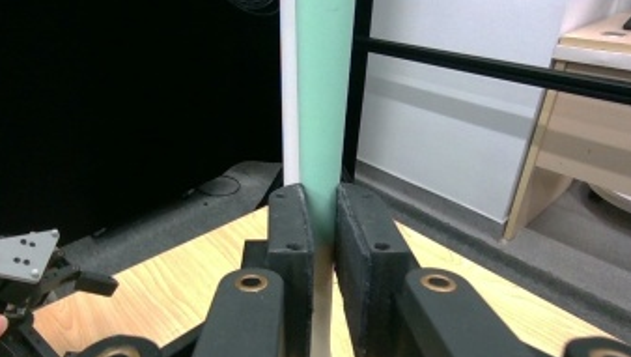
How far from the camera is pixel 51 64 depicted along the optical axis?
1.17m

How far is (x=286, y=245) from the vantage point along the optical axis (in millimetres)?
77

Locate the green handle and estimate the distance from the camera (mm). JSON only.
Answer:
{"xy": [325, 90], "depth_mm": 89}

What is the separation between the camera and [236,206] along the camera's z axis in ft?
5.65

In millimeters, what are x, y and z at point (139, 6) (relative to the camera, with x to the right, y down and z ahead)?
(-574, -558, 1291)

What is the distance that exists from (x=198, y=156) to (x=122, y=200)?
35.9 cm

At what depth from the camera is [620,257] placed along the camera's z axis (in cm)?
150.5

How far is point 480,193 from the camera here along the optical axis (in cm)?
158.2

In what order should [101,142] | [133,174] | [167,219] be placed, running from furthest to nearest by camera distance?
[167,219], [133,174], [101,142]

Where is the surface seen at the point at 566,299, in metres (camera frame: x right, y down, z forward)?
(0.788, 0.384, 1.322)

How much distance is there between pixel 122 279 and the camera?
531mm

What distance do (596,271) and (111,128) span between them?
1.74 meters

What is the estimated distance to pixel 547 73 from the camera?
0.98 m

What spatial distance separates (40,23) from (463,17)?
1.32 meters

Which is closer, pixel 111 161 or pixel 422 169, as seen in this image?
pixel 111 161

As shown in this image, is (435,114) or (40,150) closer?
(40,150)

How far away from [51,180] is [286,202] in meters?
1.49

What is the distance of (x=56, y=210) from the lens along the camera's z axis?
1345mm
